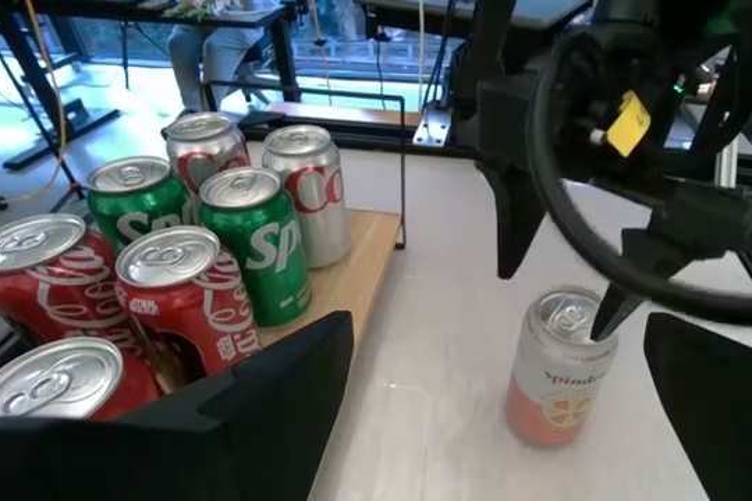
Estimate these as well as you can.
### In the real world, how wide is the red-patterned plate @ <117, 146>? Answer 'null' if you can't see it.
null

